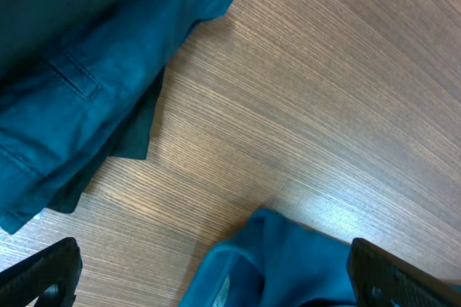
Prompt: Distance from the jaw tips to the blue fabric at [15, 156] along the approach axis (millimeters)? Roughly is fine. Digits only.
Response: 69

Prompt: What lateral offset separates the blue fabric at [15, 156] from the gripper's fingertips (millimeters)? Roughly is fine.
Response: 114 to the left

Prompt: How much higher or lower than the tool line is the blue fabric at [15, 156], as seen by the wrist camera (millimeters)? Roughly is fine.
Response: 2 up

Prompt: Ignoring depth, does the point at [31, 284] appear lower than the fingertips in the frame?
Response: yes

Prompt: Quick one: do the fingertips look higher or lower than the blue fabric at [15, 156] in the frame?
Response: lower

